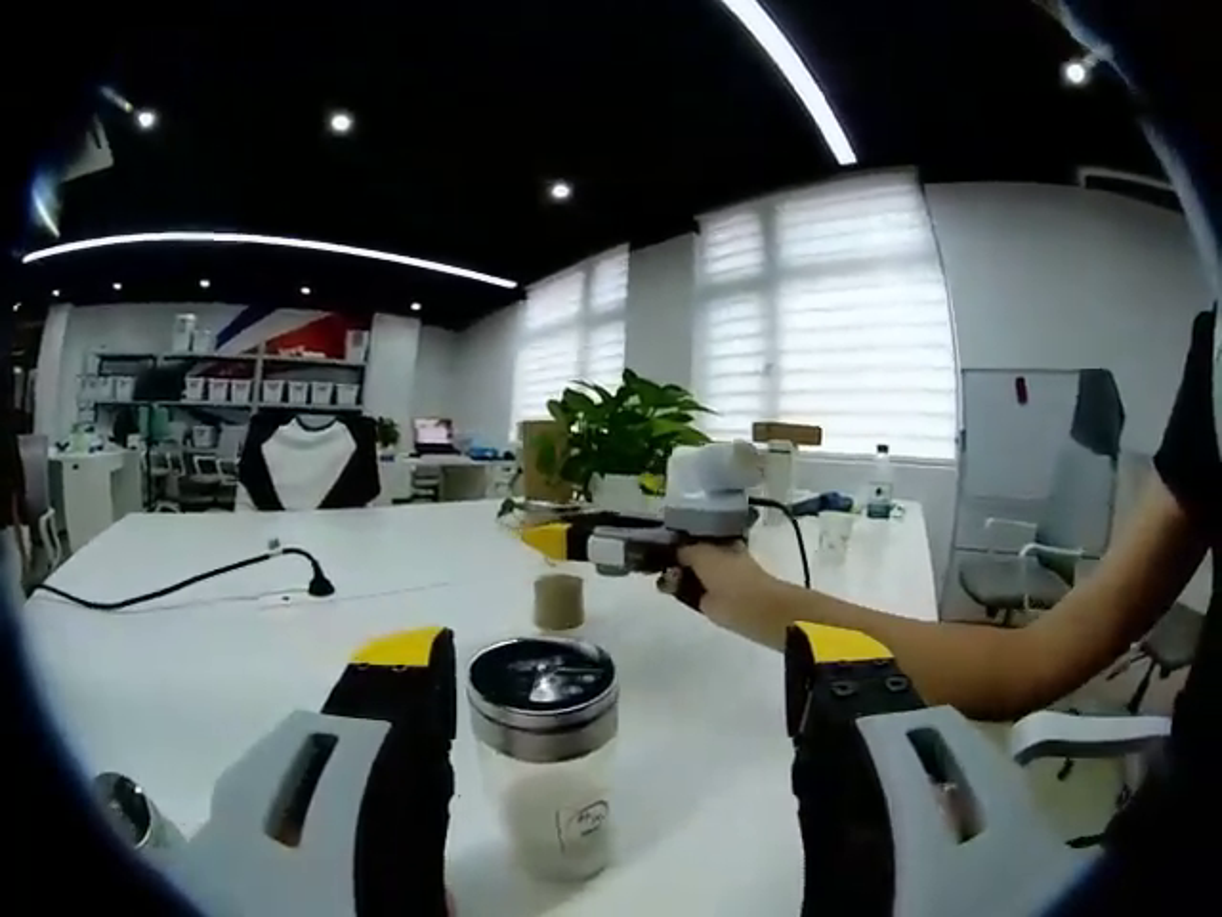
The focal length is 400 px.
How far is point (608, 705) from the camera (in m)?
0.11
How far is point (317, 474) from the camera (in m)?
0.87
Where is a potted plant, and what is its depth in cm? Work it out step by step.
Location: (621, 438)
Edges: (571, 483), (661, 384)
Size in pixels = sqrt((661 - 571)^2 + (483 - 384)^2) = 134 px
Physical size ≈ 29.4 cm
Depth = focal length * physical size / size in pixels = 400 * 29.4 / 134 = 87.8 cm
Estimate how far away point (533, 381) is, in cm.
399.9
